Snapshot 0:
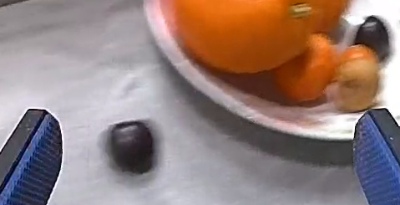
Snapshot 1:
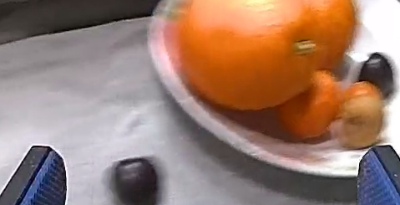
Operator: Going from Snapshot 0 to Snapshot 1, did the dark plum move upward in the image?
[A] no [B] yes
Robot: [A]
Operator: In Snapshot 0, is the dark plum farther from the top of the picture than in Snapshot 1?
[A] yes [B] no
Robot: [B]
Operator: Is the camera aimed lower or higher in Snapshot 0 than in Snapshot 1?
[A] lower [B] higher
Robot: [A]
